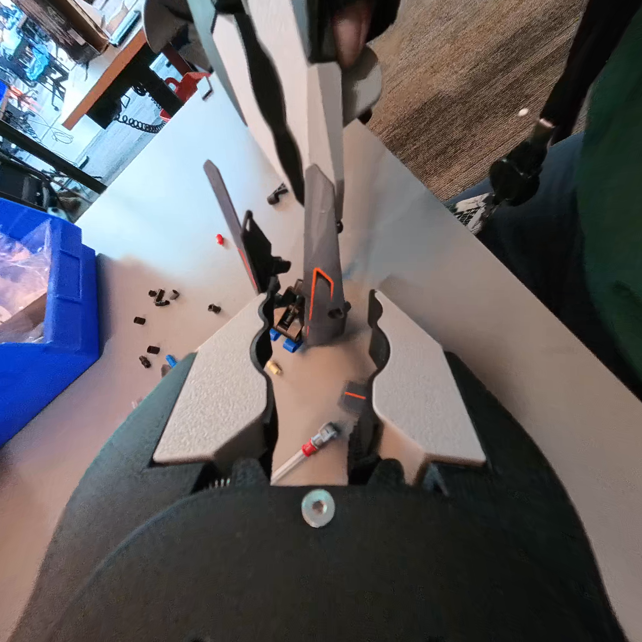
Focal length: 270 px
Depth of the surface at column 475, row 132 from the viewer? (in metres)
0.987 m from the camera.
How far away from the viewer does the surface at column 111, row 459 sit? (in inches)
The camera is 2.4 in from the surface at column 111, row 459.
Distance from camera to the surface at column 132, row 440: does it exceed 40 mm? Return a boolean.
true
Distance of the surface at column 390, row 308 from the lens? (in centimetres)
Somewhere near 11.4 cm.
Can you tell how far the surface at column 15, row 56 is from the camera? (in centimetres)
Depth: 363.2 cm.
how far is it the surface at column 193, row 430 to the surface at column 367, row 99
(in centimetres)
Around 16.3 cm, point to point.
